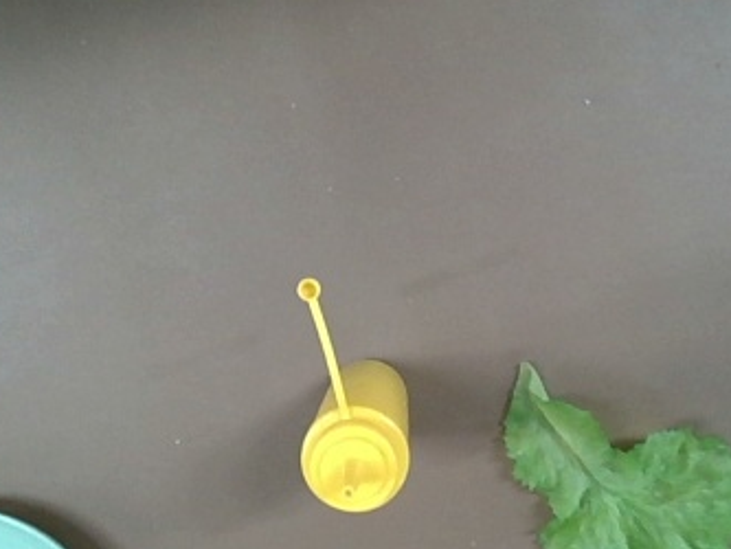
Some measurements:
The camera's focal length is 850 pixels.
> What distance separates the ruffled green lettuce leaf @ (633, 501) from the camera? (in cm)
Roughly 49.2 centimetres.
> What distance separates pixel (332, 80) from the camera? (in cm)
Roughly 50.1 centimetres.
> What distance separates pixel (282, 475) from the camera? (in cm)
Roughly 51.5 centimetres.
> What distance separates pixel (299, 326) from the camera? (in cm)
Roughly 51.0 centimetres.
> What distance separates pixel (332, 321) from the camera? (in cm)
Roughly 50.8 centimetres.
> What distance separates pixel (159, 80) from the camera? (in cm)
Roughly 50.7 centimetres.
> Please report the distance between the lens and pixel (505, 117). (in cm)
Maybe 49.8 centimetres.
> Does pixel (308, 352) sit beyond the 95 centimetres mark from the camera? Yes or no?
No
